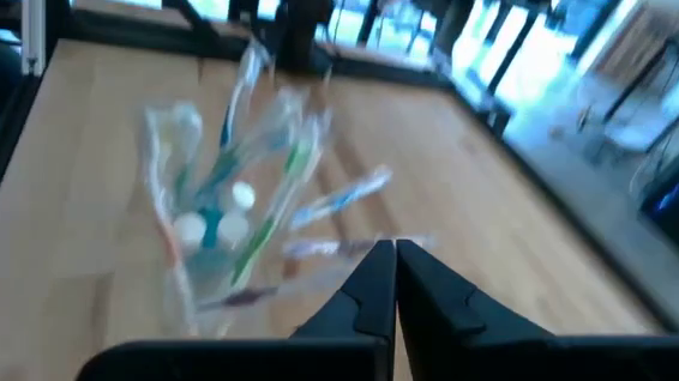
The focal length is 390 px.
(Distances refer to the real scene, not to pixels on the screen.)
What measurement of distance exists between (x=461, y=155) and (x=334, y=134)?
234mm

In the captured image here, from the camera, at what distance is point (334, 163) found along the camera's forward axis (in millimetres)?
550

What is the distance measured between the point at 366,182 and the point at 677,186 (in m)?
2.929

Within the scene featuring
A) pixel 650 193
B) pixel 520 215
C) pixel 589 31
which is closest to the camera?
pixel 520 215

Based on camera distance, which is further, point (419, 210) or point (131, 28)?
point (131, 28)

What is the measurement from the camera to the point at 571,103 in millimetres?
3821

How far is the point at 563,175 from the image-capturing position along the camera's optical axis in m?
2.642

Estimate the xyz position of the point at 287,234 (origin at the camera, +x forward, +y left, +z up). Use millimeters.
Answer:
(431, 56, -48)

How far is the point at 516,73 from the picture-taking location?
4007mm

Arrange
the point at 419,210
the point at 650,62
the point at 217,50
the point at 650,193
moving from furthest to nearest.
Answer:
1. the point at 650,62
2. the point at 650,193
3. the point at 217,50
4. the point at 419,210

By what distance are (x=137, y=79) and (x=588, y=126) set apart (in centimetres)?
398.1

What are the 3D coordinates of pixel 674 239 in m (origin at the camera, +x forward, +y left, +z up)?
(2.417, -2.223, -0.324)

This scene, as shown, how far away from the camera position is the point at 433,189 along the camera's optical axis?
571 mm

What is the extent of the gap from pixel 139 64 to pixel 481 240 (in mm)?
559

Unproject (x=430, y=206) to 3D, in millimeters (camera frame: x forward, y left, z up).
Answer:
(538, -127, -22)

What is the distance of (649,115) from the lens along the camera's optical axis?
356.9 cm

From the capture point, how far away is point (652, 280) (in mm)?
2012

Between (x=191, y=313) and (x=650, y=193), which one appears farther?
(x=650, y=193)

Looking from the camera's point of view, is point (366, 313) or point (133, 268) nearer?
point (366, 313)

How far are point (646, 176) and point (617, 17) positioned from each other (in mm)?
2474

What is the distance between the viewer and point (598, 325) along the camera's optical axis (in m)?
0.456

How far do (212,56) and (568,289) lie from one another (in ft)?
2.128

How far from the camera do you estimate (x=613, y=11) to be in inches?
170.63
